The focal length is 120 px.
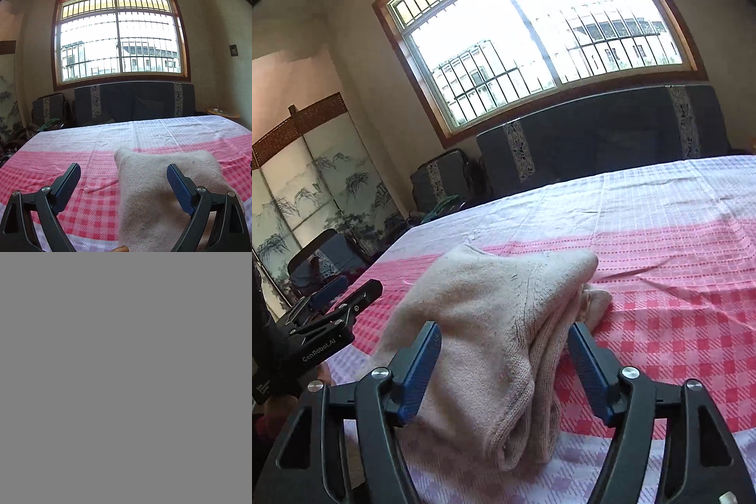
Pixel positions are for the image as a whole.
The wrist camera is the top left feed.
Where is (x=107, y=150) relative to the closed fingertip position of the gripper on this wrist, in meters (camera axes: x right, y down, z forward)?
(-0.057, 0.042, 0.257)

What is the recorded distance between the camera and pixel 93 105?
4.465 ft

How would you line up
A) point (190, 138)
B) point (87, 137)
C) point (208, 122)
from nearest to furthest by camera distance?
point (190, 138)
point (87, 137)
point (208, 122)

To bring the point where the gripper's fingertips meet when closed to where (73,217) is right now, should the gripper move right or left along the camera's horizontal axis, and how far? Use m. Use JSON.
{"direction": "left", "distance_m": 0.096}

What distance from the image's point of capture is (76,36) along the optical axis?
4.498 feet

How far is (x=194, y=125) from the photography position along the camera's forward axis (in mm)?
541

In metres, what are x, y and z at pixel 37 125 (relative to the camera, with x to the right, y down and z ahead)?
(-1.210, -0.024, 1.307)

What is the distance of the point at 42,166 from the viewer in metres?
0.305

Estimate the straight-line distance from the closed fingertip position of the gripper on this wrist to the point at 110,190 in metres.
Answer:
0.146

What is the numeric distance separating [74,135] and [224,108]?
6.017ft

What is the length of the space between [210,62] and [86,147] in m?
2.048

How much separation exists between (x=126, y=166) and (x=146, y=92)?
3.989 ft

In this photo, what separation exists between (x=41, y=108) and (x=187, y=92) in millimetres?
1928

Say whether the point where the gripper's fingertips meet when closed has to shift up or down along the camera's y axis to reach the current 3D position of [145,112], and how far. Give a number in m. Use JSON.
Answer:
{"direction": "up", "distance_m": 0.180}

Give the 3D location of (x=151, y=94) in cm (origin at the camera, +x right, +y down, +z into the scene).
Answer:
(29.0, -36.0, 131.4)

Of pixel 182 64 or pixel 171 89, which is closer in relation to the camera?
pixel 171 89

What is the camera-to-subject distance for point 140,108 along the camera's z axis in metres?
1.279

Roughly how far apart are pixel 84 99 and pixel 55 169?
1.185m

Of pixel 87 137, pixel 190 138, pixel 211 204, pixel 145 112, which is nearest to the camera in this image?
pixel 211 204

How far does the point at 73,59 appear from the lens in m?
1.505

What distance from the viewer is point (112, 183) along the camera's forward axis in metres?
0.251

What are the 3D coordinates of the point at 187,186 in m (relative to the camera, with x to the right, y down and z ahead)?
(0.047, 0.045, 0.073)

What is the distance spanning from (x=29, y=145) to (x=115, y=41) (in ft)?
5.656

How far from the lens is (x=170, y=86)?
1306 mm

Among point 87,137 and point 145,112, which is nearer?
point 87,137

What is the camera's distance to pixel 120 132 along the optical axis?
519 millimetres

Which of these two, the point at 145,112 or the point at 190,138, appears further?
the point at 145,112
